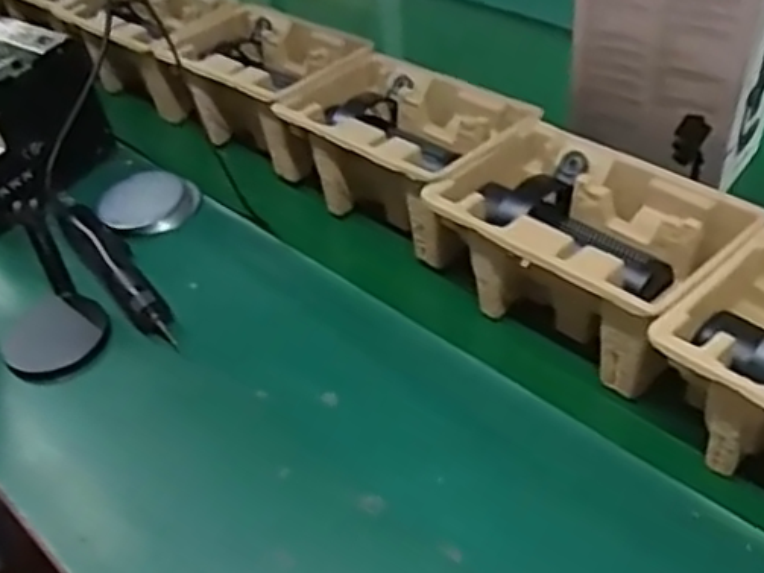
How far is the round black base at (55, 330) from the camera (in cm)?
81.2
